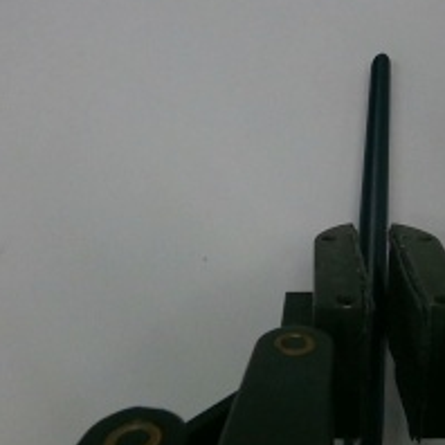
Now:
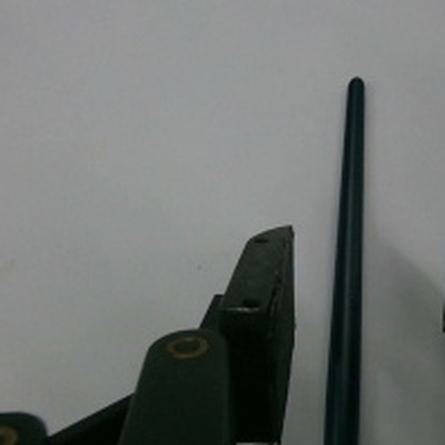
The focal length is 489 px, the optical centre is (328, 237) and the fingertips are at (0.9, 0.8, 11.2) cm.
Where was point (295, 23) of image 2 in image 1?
[312, 0]
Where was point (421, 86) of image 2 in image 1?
out of view
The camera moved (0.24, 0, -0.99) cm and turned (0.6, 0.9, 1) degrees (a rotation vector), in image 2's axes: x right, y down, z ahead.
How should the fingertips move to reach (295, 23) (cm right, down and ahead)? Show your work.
Same point in image 1: (312, 0)
Lens distortion: small
With the camera's turn undone = (312, 0) rotated by (-0.6, -0.9, -1) degrees = (300, 7)
Disparity in y = 7 - 23 = -16 px
Pixels from centre = 7 - 237 = -230 px
Depth = (focal length * move down - pixels from centre * move ahead) / disparity = (489 * 0 - (-230) * (-0.99)) / (-16) = (0 - 227.7) / (-16) = -227.7 / (-16) = 14.2 cm
Right of the camera = (x - centre x) * depth / focal length = (295 - 328) * 14.2 / 489 = -1.0 cm
Down from the camera = (y - centre y) * depth / focal length = (23 - 237) * 14.2 / 489 = -6.2 cm
Offset = (right, down, depth) - fingertips = (-1.0, -6.2, 14.2) - (0.9, 0.8, 11.2) = (-1.9, -7.0, 3.0) cm
Would closing now pinch that exact spot? no
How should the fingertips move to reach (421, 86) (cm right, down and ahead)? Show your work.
Same point in image 1: out of view, so can't triangulate
Depth ≈ 14.2 cm
Right of the camera = (x - centre x) * depth / focal length = (421 - 328) * 14.2 / 489 = 2.7 cm
Down from the camera = (y - centre y) * depth / focal length = (86 - 237) * 14.2 / 489 = -4.4 cm
Offset = (right, down, depth) - fingertips = (2.7, -4.4, 14.2) - (0.9, 0.8, 11.2) = (1.8, -5.2, 3.0) cm
Would closing now pinch that exact spot? no
